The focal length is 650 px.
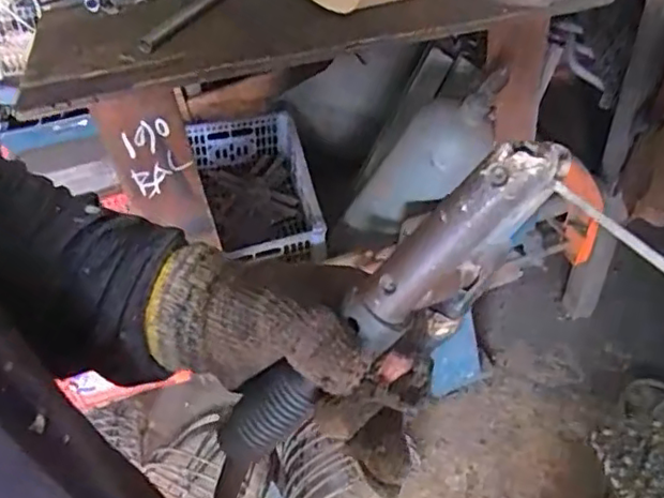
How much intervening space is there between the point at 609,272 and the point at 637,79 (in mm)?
590

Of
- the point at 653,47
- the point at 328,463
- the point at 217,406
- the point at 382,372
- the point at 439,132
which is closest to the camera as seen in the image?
the point at 382,372

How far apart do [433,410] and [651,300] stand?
54.6 centimetres

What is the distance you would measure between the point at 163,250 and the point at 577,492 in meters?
1.12

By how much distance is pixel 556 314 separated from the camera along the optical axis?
152.8 centimetres

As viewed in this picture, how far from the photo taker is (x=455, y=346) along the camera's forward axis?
129.4 cm

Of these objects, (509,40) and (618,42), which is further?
(618,42)

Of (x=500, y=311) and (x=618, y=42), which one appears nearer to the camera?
(x=618, y=42)

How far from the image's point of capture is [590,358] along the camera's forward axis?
148.7cm

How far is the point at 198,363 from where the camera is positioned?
0.36 meters

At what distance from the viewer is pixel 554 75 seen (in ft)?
4.49

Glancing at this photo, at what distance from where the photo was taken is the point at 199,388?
55.24 inches

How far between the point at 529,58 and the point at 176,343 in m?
0.89

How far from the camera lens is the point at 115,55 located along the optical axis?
0.95 metres

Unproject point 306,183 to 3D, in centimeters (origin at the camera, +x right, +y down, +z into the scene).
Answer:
(-6.2, -16.2, 159.7)

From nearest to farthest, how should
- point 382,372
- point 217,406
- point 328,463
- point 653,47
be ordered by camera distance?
point 382,372 < point 653,47 < point 328,463 < point 217,406

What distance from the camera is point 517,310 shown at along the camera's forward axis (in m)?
1.56

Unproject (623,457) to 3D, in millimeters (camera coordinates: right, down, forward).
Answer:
(164, 117, 376)

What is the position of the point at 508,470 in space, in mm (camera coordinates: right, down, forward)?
(338, 423, 1288)

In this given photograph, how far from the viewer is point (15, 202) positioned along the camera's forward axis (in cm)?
35.8

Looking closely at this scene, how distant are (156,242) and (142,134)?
675mm

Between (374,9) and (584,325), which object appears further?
(584,325)

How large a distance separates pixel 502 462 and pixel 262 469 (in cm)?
46.3
